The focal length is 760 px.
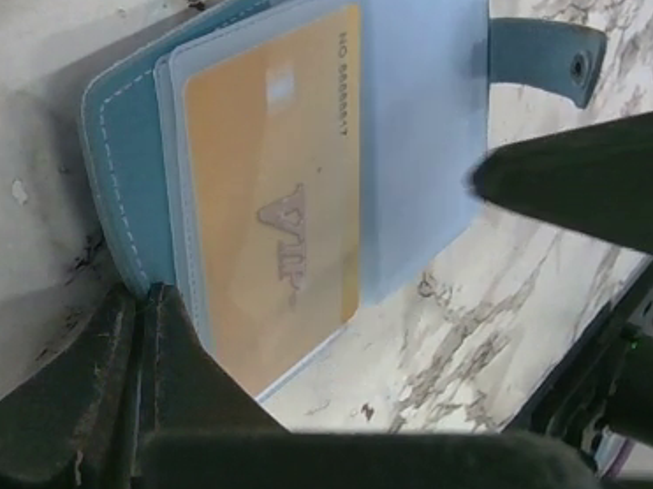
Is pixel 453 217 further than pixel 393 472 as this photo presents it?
Yes

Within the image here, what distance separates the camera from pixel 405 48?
0.649ft

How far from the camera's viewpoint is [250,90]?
152 millimetres

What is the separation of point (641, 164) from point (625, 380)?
0.356 metres

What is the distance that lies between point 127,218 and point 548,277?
28.3 centimetres

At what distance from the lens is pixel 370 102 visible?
190mm

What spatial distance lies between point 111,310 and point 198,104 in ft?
0.142

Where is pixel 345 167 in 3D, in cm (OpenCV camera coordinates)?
(0.4, -1.9, 18.7)

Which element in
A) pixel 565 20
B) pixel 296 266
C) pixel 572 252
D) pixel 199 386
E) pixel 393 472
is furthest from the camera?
pixel 572 252

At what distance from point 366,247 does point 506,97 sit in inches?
4.23

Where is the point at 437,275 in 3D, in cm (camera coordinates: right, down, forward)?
(3.7, 1.0, 28.1)

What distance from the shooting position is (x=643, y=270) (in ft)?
1.773

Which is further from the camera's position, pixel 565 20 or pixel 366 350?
pixel 565 20

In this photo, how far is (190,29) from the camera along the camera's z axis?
140 millimetres

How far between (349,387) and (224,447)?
0.718 feet

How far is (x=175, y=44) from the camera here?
137 millimetres

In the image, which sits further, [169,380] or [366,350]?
[366,350]

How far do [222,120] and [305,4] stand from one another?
34 mm

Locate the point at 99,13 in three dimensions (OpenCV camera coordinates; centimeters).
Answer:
(-4.0, -4.1, 13.0)

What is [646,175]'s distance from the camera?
0.164 m

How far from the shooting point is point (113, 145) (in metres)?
0.128

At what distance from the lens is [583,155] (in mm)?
162

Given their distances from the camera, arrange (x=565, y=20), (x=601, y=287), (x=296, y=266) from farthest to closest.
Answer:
(x=601, y=287) > (x=565, y=20) > (x=296, y=266)
